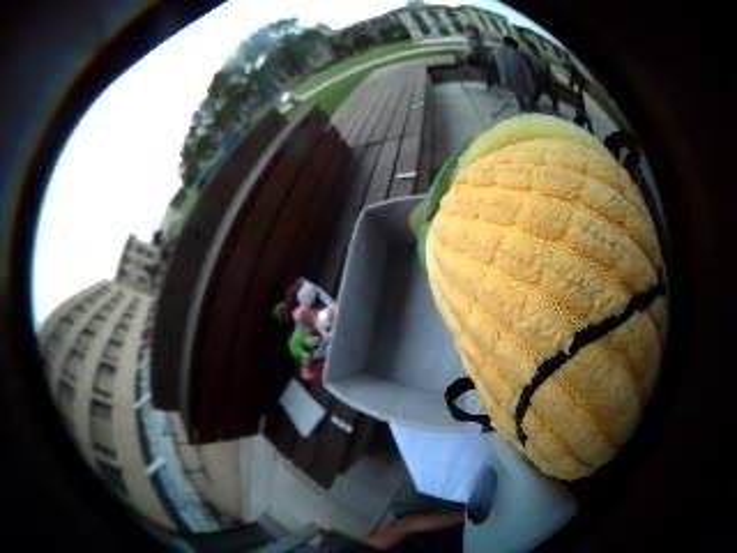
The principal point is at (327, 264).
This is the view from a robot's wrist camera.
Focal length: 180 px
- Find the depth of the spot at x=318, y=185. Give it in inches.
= 47.2
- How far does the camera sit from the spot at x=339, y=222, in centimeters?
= 113.0
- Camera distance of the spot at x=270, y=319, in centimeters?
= 95.8
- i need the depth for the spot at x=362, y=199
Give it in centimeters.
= 110.8
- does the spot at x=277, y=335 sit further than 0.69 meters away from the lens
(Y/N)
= Y
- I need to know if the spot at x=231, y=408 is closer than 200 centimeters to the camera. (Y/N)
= Y
